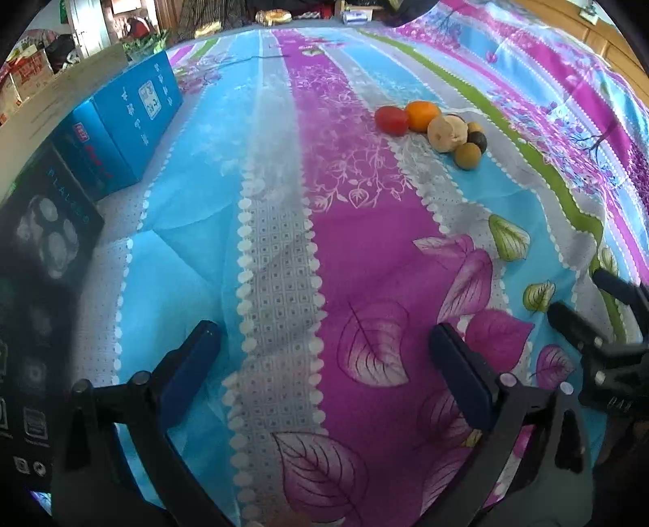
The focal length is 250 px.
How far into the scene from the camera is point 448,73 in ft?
1.013

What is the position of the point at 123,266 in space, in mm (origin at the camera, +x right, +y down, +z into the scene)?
(-116, 5, 112)

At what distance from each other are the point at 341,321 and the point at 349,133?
153 mm

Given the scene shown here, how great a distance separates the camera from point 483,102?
0.254 metres

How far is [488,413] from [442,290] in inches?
2.68

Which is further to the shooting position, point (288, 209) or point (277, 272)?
point (288, 209)

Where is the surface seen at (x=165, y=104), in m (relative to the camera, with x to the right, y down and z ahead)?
(-0.166, -0.164, 0.189)

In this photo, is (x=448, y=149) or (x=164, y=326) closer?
(x=164, y=326)

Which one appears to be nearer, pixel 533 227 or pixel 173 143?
pixel 533 227

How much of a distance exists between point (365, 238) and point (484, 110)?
11.74 inches

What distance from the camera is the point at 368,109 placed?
21.3cm

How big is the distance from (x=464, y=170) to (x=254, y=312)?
0.617ft

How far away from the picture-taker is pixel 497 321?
0.106 m

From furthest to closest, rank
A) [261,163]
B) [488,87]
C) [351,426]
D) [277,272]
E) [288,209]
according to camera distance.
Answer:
[488,87], [261,163], [288,209], [277,272], [351,426]

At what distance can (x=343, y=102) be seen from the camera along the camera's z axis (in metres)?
0.217

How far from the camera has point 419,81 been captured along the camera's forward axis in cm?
26.9

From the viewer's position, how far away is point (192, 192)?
5.64 inches

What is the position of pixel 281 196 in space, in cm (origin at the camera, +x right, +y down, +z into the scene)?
(-2.4, -3.6, 14.4)

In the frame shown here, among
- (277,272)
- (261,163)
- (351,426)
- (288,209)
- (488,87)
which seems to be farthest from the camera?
(488,87)

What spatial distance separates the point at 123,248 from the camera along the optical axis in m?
0.118

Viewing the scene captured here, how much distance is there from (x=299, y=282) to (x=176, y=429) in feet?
0.297

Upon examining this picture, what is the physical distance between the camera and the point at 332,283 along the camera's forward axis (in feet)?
0.382

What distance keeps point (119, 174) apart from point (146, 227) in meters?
0.066
